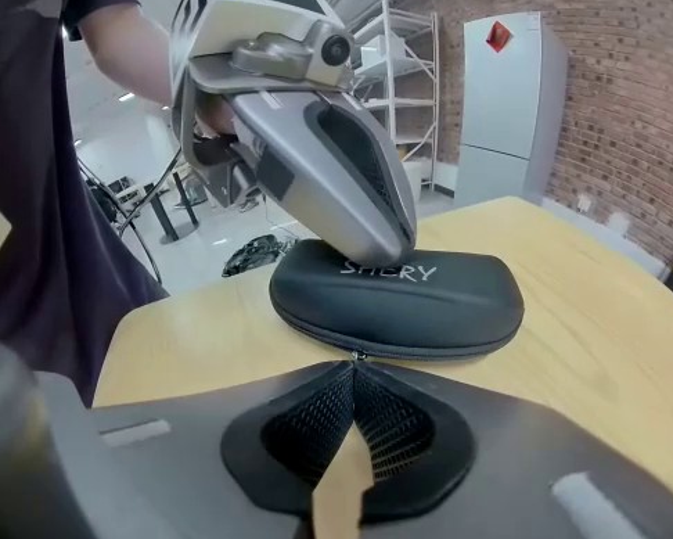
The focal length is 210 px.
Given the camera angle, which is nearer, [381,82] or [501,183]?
[501,183]

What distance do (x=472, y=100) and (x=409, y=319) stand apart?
1566 mm

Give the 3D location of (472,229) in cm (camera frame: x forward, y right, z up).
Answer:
(22.3, 16.8, 4.8)

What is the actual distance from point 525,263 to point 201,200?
4104mm

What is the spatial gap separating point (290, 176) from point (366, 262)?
0.062 m

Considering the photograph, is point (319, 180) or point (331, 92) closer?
point (319, 180)

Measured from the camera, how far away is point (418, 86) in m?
1.735

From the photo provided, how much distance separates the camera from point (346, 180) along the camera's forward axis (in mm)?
103

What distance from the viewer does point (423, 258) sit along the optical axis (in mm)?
109

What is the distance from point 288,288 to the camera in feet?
0.388

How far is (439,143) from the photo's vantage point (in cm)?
192.0

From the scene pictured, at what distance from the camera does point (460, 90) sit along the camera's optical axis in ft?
4.510

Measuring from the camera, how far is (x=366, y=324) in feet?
0.336

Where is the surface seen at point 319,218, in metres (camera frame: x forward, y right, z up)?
(0.110, -0.010, 0.028)

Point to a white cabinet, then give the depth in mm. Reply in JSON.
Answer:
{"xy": [508, 90], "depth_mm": 669}

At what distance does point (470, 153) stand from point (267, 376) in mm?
1608

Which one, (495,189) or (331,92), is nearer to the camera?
(331,92)

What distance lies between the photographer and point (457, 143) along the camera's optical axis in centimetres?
171.6
